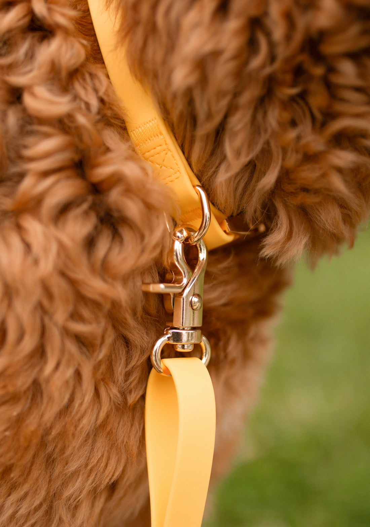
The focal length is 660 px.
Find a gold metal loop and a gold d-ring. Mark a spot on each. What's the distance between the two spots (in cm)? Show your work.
Gold metal loop: pixel (185, 339), depth ≈ 29.3 cm
Gold d-ring: pixel (204, 216), depth ≈ 28.8 cm
Offset in the image plane ≈ 5.5 cm
Depth offset = 29.3 - 28.8 = 0.5 cm
Straight-line distance = sqrt(offset in the image plane^2 + depth offset^2) = sqrt(5.5^2 + 0.5^2) = 5.5 cm
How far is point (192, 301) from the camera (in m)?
0.292
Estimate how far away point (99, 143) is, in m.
0.282
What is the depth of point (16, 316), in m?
0.273
